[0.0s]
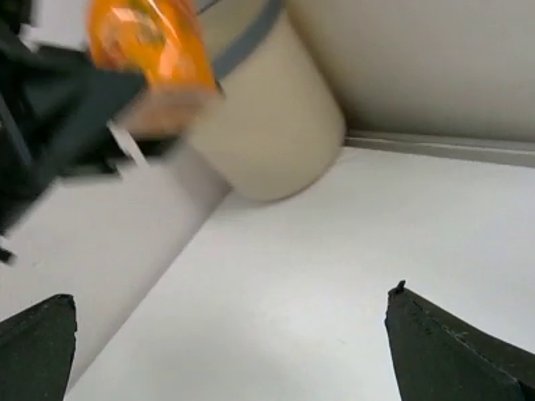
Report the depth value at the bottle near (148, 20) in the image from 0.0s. ~29.0 cm
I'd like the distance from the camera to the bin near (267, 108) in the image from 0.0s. ~71.9 cm
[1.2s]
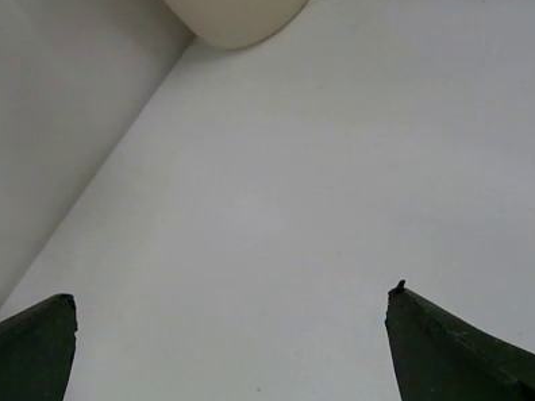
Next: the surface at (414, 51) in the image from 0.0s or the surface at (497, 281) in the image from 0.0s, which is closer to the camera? the surface at (497, 281) in the image from 0.0s
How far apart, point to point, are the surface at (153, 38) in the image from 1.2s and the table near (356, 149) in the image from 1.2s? ~42.3 cm
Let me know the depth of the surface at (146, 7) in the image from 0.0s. ~29.0 cm
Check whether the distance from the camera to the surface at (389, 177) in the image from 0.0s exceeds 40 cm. yes
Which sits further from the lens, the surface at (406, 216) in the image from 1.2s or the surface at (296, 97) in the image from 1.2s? the surface at (296, 97) in the image from 1.2s
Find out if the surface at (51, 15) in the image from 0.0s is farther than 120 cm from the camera no
